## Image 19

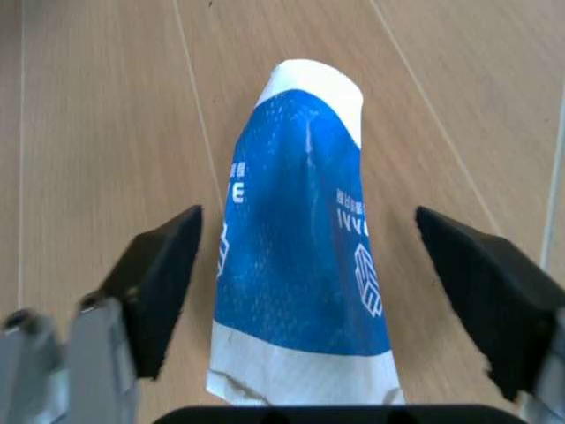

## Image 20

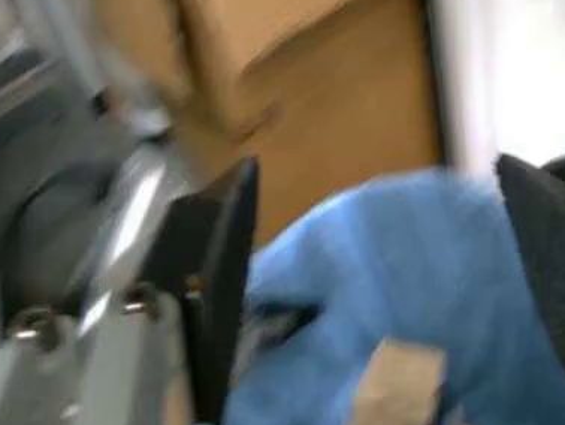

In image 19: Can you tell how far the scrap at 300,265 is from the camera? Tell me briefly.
11.5 centimetres.

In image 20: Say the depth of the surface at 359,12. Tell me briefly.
Somewhere near 69.6 centimetres.

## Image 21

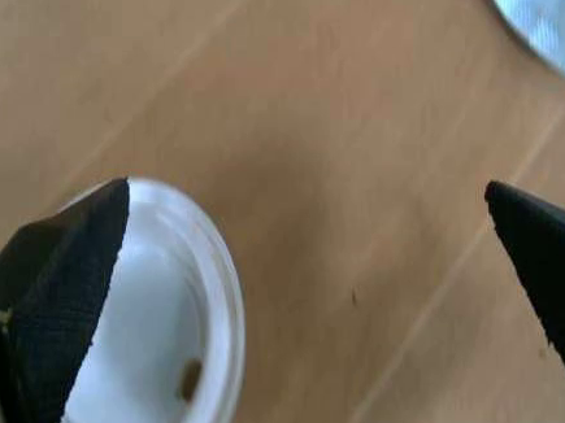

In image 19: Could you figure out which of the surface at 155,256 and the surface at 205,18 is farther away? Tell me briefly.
The surface at 205,18 is the more distant one.

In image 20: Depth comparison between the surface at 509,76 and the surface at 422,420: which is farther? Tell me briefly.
It would be the surface at 509,76.

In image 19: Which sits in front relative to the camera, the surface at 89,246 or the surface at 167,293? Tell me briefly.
That would be the surface at 167,293.

